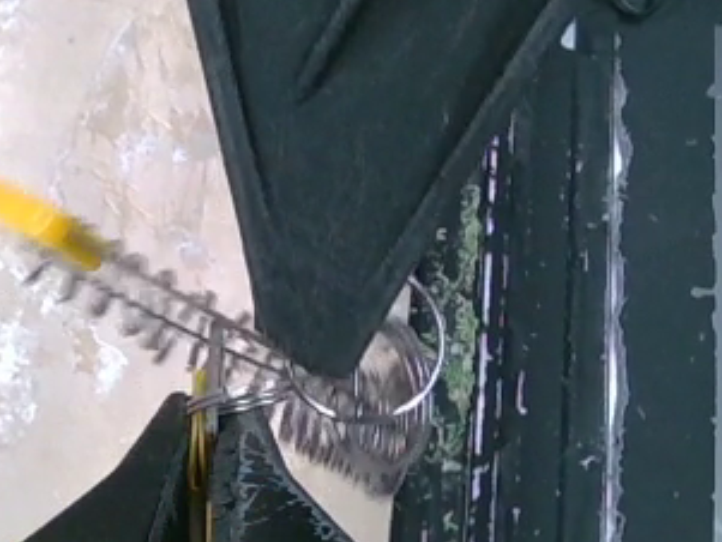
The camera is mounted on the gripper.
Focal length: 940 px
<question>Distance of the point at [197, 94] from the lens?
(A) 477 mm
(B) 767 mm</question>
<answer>(A) 477 mm</answer>
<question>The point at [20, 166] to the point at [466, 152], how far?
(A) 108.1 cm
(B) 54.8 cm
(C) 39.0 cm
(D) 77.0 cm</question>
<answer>(C) 39.0 cm</answer>
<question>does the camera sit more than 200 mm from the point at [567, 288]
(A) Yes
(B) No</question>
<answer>(A) Yes</answer>
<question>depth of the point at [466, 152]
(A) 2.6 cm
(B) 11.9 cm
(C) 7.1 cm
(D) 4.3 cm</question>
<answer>(B) 11.9 cm</answer>
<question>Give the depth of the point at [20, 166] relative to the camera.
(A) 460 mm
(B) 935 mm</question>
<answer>(A) 460 mm</answer>
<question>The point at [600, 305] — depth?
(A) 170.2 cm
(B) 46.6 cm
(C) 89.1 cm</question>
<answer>(B) 46.6 cm</answer>
